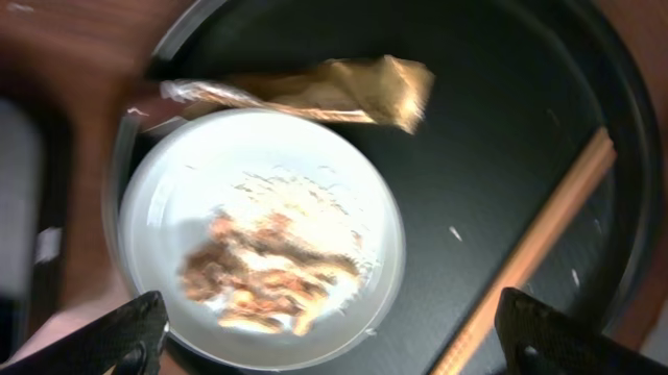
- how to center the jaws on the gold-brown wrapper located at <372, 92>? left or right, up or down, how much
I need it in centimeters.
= 2.2 to the right / 3.6 up
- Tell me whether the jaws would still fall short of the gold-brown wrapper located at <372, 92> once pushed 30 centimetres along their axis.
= No.
